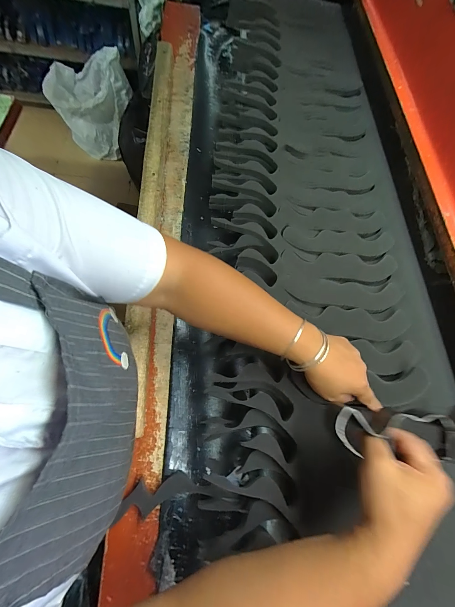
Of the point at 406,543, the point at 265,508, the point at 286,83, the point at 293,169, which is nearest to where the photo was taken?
the point at 406,543

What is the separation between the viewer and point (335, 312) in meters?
0.441

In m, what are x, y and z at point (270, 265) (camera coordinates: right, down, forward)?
(0.076, -0.068, 0.471)

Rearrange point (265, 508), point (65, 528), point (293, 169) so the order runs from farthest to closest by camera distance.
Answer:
point (293, 169) > point (265, 508) > point (65, 528)

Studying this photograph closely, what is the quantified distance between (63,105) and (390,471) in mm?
1918

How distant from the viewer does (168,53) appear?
656mm

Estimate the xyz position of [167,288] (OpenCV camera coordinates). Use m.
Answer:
(-0.069, -0.017, 0.308)

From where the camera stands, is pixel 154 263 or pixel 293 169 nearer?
pixel 154 263

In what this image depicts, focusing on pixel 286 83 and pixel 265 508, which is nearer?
pixel 265 508

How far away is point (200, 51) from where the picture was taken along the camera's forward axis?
0.747 metres

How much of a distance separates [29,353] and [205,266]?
18.6cm

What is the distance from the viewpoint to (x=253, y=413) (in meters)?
0.390

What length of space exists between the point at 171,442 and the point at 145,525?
0.359 ft

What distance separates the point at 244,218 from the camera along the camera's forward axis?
51.2cm

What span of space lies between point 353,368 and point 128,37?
186.4cm

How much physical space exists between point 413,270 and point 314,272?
7.03 inches

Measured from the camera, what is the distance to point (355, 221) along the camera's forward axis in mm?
517

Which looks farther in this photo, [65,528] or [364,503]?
[364,503]

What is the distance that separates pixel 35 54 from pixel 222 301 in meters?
1.893

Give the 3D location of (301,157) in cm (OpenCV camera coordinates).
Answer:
(16.0, -31.3, 57.4)

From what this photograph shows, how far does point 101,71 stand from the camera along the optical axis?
50.03 inches

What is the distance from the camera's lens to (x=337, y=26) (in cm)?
69.4

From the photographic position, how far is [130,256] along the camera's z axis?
0.261 m
